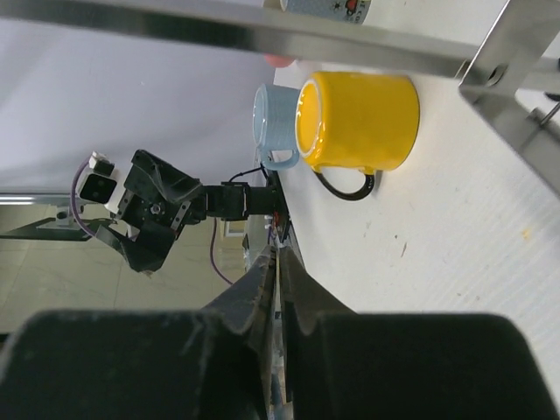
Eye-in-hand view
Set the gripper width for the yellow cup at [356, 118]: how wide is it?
3.1 inches
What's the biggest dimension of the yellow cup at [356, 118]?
4.4 inches
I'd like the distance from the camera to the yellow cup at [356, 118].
10.8 inches
